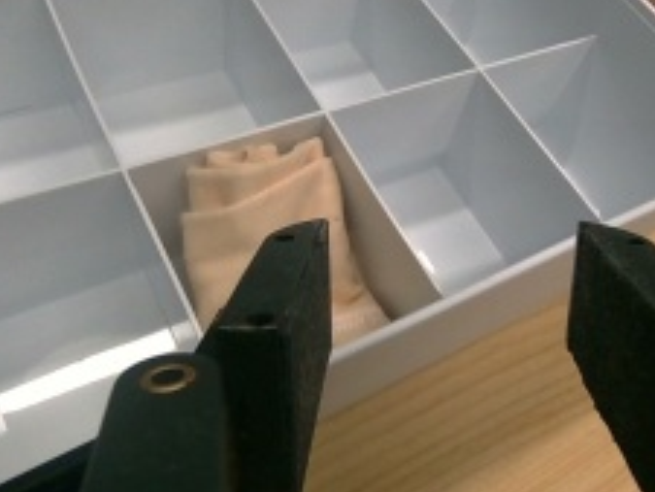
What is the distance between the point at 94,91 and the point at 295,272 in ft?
0.639

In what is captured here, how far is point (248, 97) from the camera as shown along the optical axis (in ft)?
0.842

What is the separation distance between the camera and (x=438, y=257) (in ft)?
0.780

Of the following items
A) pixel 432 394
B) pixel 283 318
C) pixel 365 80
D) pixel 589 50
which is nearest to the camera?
pixel 283 318

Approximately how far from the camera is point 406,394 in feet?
0.699

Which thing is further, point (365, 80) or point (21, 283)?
point (365, 80)

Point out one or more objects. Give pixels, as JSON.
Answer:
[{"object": "folded peach cloth", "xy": [272, 213]}]

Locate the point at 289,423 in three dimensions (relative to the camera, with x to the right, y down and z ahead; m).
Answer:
(-0.004, 0.022, 0.079)

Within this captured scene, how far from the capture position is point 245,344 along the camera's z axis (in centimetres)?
7.5

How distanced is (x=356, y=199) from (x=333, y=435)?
76mm

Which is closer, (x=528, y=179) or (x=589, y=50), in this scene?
(x=528, y=179)

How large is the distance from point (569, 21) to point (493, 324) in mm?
131

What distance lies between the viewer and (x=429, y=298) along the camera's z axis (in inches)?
6.86

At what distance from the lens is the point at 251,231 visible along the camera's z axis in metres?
0.181

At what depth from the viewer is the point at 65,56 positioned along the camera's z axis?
203 mm

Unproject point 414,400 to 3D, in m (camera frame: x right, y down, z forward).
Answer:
(0.030, 0.052, 0.213)

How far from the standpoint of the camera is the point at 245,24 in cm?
23.0

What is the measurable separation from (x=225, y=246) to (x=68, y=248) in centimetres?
4.7
